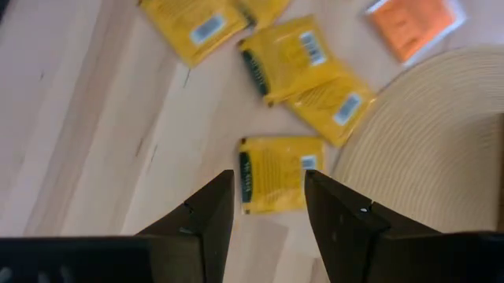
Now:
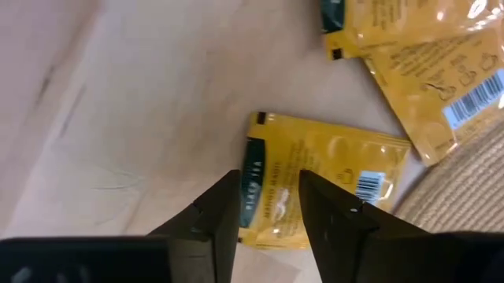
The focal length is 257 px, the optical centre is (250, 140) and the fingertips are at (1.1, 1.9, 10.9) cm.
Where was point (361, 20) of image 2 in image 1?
[276, 87]
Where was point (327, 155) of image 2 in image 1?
[282, 153]
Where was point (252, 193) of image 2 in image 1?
[248, 181]
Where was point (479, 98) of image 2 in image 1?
[348, 108]
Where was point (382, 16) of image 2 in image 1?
[286, 83]
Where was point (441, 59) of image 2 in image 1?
[322, 94]
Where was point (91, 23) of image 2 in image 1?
[159, 116]
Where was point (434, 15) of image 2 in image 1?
[310, 76]
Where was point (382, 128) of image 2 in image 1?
[306, 133]
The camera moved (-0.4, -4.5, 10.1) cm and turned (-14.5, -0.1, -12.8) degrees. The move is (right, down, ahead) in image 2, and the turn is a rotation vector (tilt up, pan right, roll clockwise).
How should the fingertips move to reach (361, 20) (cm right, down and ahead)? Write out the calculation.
Same point in image 1: (276, 87)
Lens distortion: small
Corrected for the turn = (276, 87) rotated by (14.5, 0.1, 12.8) degrees = (298, 22)
Parallax in x = 298 - 361 = -63 px
Pixels from centre = 298 - 250 = 48 px
Depth = (focal length · move right - pixels from centre · move ahead) / parallax = (257 · (-0.4) - 48 · 10.1) / (-63) = (-102.8 - 484.8) / (-63) = -587.6 / (-63) = 9.3 cm
Right of the camera = (x - centre x) · depth / focal length = (361 - 250) · 9.3 / 257 = 4.0 cm
Down from the camera = (y - centre y) · depth / focal length = (20 - 140) · 9.3 / 257 = -4.3 cm
Offset = (right, down, depth) - fingertips = (4.0, -4.3, 9.3) - (1.1, 1.9, 10.9) = (2.9, -6.2, -1.6) cm
Would closing now pinch that exact spot? no
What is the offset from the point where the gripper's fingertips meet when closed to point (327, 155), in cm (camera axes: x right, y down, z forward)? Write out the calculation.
Same point in image 1: (282, 153)
Lens distortion: small
Corrected for the turn = (282, 153) rotated by (14.5, 0.1, 12.8) degrees = (287, 95)
Parallax in y = 95 - 155 = -60 px
Pixels from centre = 95 - 140 = -45 px
Depth = (focal length · move down - pixels from centre · move ahead) / parallax = (257 · (-4.5) - (-45) · 10.1) / (-60) = (-1156.5 - (-454.5)) / (-60) = -702 / (-60) = 11.7 cm
Right of the camera = (x - centre x) · depth / focal length = (327 - 250) · 11.7 / 257 = 3.5 cm
Down from the camera = (y - centre y) · depth / focal length = (155 - 140) · 11.7 / 257 = 0.7 cm
Offset = (right, down, depth) - fingertips = (3.5, 0.7, 11.7) - (1.1, 1.9, 10.9) = (2.4, -1.2, 0.8) cm
Would closing now pinch that exact spot? maybe
